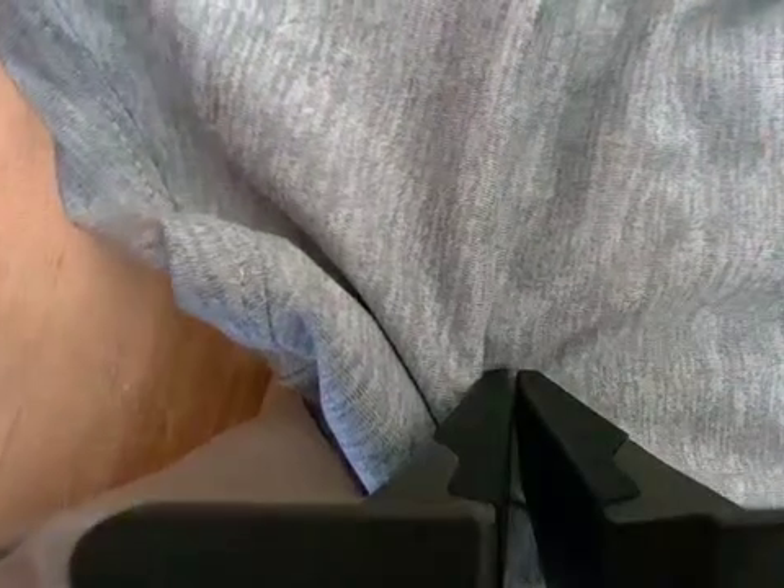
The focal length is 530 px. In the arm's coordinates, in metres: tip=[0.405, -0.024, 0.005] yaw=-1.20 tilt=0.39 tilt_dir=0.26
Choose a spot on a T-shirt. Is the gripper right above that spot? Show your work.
T-shirt: pixel (427, 384)
Going straight down, the gripper lands at: (510, 388)
Offset right in the picture ≈ -0.018 m
Offset up in the picture ≈ 0.001 m
Picture right, in the arm's axes = (cos(yaw), sin(yaw)) = (cos(-1.20), sin(-1.20)) = (0.362, -0.932)
Picture up, in the arm's axes = (-sin(yaw), cos(yaw)) = (0.932, 0.362)
Move = offset right × picture right + offset up × picture up = -0.018 × (0.362, -0.932) + 0.001 × (0.932, 0.362) = (-0.006, 0.017) m
New position = tip + move = (0.405, -0.024) + (-0.006, 0.017) = (0.399, -0.007) m
Distance to move = √((-0.006)² + 0.017²) = 0.018 m
Lined up (within 0.02 m)? 0.018 < 0.02, so yes
